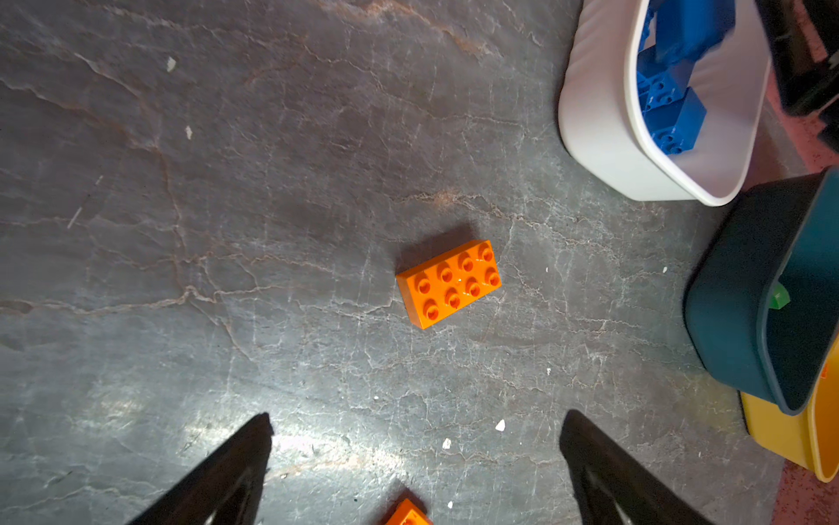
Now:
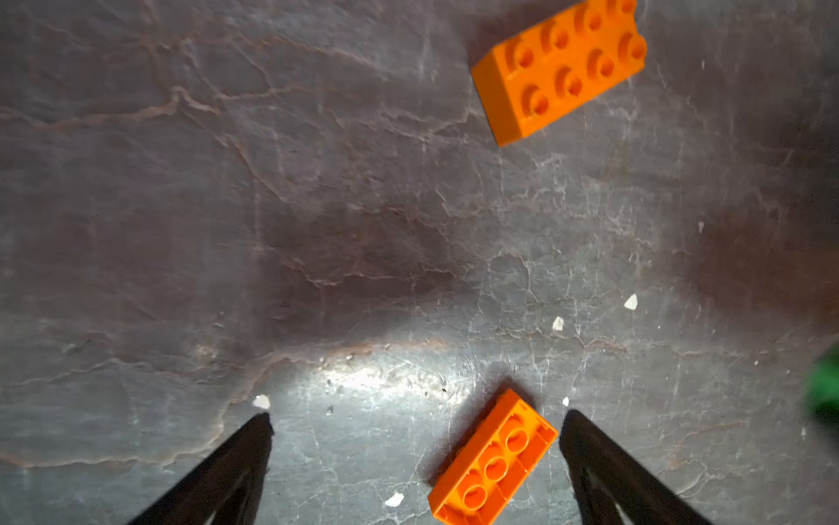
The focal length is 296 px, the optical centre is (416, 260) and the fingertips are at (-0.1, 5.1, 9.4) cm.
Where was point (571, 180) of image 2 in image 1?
[460, 342]
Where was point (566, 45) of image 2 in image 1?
[451, 278]
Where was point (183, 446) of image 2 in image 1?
out of view
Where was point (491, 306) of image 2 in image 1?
[397, 432]
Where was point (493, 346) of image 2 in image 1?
[396, 463]
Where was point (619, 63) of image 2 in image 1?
[483, 287]
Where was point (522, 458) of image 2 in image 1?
out of view
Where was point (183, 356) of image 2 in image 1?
[147, 481]
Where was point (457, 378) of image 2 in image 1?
[366, 490]
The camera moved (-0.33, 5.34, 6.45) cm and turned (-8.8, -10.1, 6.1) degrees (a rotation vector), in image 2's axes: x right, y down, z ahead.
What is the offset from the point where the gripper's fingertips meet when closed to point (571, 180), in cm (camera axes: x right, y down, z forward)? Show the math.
In image 1: (460, 342)
Lens distortion: small, but non-square pixels can throw off triangulation
Estimated depth ≈ 14.4 cm
Right of the camera ≈ 7.6 cm
Down from the camera ≈ -3.7 cm
From the fingertips = (right, down, depth) - fingertips = (7.6, -3.7, 14.4) - (-0.1, 5.1, 9.4) = (7.7, -8.8, 5.0) cm
Between the fingers? no
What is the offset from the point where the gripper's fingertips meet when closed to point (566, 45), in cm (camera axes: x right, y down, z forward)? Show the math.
In image 1: (451, 278)
Lens distortion: small
With the camera's turn undone = (451, 278) rotated by (8.8, 10.1, -6.1) degrees = (505, 225)
Disparity in y = 225 - 45 = 180 px
Pixels from centre = 225 - 260 = -35 px
Depth = (focal length · move down - pixels from centre · move ahead) / disparity = (296 · 5.34 - (-35) · 6.45) / 180 = (1580.64 - (-225.75)) / 180 = 1806.39 / 180 = 10.0 cm
Right of the camera ≈ 5.1 cm
Down from the camera ≈ -6.8 cm
From the fingertips = (right, down, depth) - fingertips = (5.1, -6.8, 10.0) - (-0.1, 5.1, 9.4) = (5.2, -11.9, 0.6) cm
Between the fingers? no
